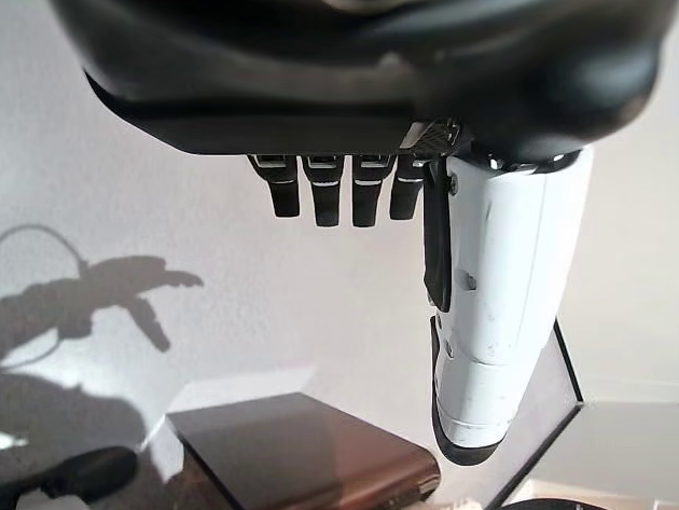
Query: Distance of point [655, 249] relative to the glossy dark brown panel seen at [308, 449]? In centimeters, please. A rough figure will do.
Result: About 137 centimeters.
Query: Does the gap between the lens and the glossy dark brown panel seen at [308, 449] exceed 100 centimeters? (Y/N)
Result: N.
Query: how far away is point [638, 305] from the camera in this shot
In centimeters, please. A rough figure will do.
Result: About 128 centimeters.
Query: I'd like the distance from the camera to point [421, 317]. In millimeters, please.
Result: About 1053 millimeters.
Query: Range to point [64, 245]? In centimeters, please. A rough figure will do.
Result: About 58 centimeters.
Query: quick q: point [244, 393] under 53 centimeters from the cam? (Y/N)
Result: N.
